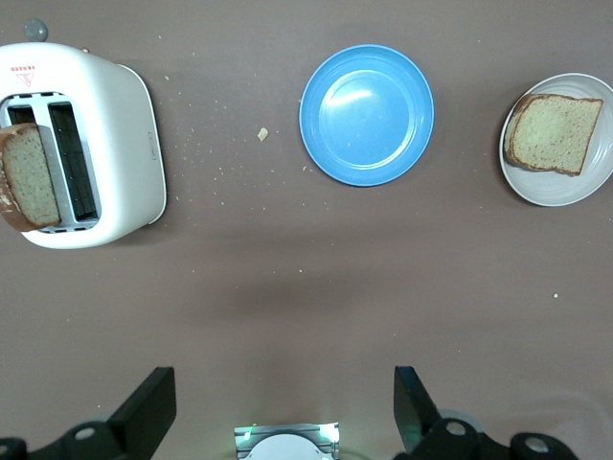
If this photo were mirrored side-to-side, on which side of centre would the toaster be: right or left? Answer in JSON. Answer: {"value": "right"}
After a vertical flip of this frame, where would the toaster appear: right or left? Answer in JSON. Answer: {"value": "left"}
